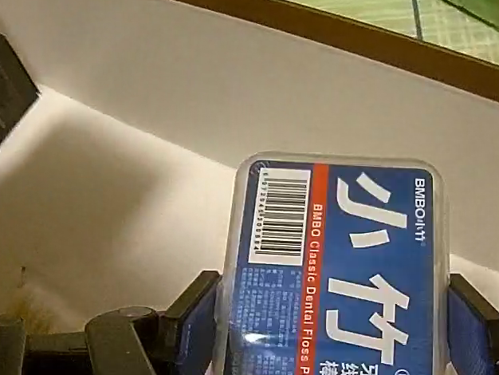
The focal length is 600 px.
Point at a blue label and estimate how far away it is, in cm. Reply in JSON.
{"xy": [330, 345], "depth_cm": 11.7}
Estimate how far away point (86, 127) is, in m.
0.32
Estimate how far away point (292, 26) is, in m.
0.20
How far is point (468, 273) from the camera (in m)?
0.25
